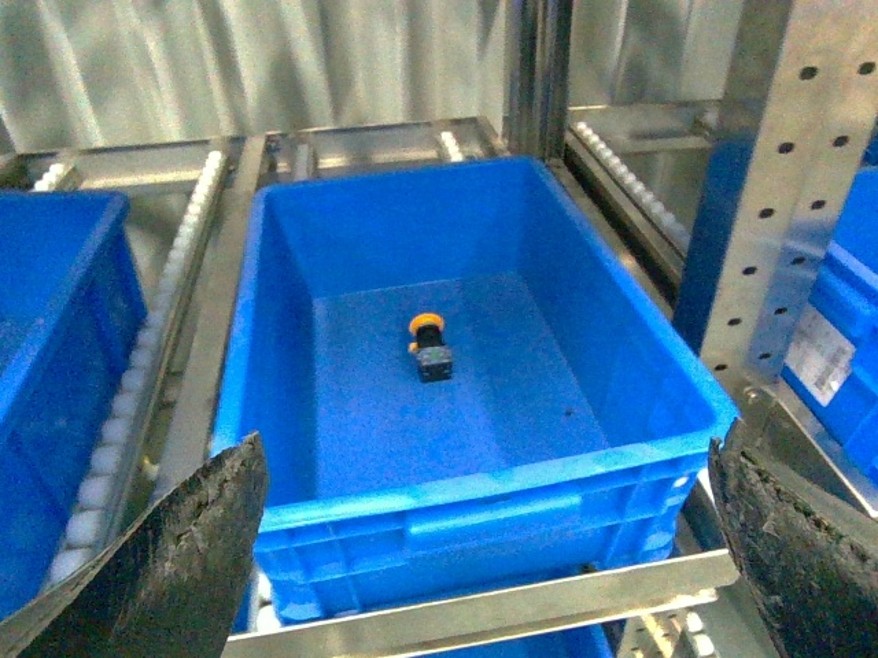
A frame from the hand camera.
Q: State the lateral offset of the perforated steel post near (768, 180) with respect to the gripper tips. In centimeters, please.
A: 21.4 cm to the right
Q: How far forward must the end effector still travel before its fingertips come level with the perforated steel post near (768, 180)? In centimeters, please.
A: 29.4 cm
